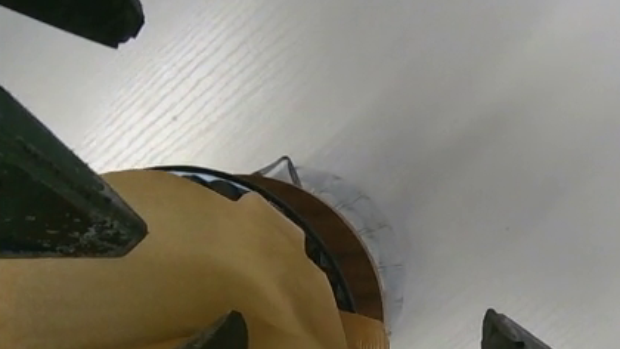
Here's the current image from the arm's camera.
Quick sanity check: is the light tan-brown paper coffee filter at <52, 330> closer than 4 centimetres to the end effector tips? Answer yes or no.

No.

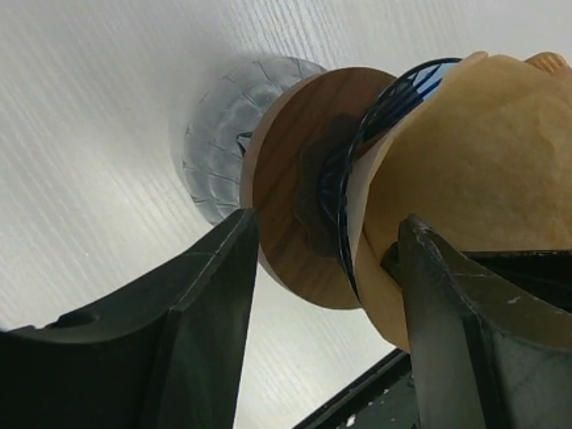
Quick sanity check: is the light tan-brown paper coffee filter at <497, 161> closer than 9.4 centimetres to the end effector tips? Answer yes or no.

Yes.

